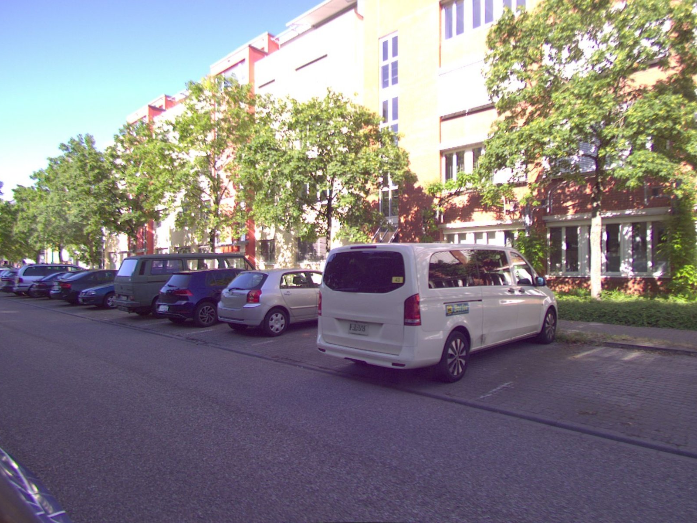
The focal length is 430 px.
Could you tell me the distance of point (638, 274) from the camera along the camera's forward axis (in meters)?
14.5

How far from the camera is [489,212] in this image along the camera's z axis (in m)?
18.0

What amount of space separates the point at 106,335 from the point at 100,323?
3.14 meters

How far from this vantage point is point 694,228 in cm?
1240

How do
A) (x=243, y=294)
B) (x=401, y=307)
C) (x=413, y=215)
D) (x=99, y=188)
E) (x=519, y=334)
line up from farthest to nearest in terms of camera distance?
1. (x=99, y=188)
2. (x=413, y=215)
3. (x=243, y=294)
4. (x=519, y=334)
5. (x=401, y=307)

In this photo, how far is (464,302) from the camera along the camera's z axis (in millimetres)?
5839

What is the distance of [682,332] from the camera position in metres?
8.79

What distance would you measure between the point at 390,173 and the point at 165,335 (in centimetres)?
886

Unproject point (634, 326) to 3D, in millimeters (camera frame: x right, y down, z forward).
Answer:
(6538, 1445, 9664)

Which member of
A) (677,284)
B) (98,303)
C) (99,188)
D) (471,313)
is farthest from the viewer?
(99,188)

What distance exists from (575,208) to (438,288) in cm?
1276

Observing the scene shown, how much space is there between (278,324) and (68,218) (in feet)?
117

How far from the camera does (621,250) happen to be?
600 inches

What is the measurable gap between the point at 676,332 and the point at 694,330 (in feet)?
2.47

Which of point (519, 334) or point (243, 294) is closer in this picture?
point (519, 334)

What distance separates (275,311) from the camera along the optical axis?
9.57m

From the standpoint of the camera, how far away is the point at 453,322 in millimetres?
5566

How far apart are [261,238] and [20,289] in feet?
42.3

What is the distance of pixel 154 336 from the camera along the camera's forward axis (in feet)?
34.5

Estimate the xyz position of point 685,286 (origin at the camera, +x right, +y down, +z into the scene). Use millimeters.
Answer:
(9941, 704, 12396)

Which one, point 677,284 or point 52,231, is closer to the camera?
point 677,284

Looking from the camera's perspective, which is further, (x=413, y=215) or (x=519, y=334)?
(x=413, y=215)

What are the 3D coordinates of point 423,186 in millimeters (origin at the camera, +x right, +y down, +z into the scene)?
(3532, -3399, 20093)
